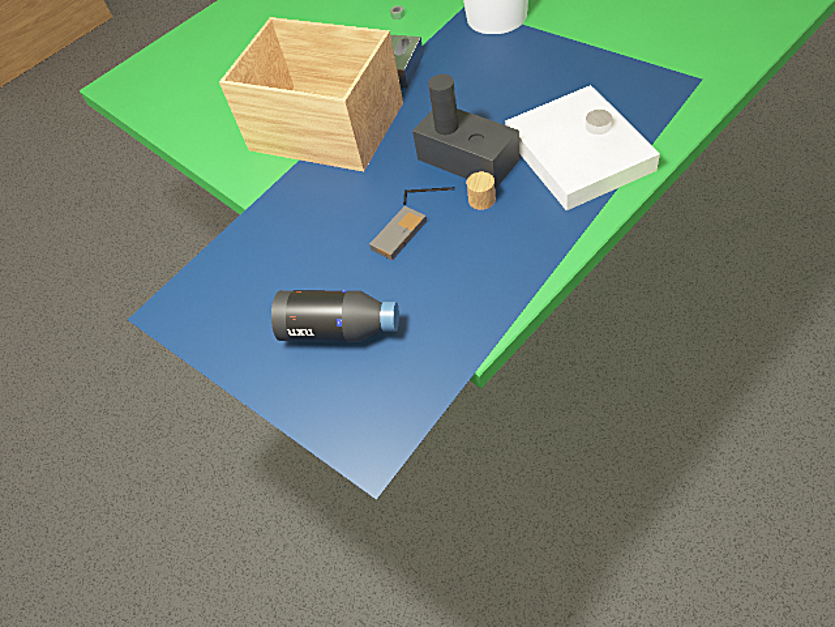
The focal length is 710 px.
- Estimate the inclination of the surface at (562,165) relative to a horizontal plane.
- 0°
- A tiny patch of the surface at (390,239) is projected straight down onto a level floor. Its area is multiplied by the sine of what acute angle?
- 90°
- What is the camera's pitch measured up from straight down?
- 36°
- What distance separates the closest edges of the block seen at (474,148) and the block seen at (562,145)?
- 5 mm
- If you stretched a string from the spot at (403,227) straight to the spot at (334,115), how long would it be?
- 155 mm
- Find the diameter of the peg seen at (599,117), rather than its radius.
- 30 mm
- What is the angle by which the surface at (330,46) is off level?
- 90°
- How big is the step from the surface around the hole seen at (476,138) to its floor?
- 3 mm
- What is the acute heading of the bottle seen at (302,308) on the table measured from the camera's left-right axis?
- 6°
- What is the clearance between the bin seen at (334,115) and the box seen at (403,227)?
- 92 mm
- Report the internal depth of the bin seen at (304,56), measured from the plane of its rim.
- 104 mm
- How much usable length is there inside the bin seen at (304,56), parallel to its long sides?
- 160 mm
